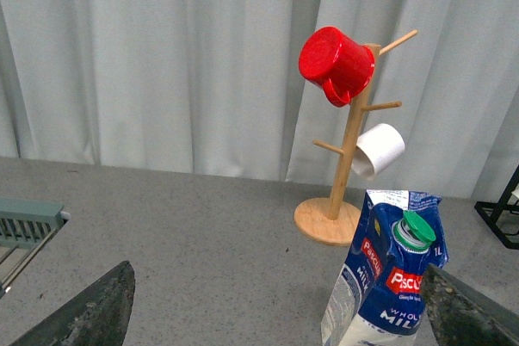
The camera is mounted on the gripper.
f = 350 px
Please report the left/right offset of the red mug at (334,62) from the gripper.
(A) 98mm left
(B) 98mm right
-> B
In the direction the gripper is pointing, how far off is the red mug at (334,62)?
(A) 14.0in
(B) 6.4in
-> A
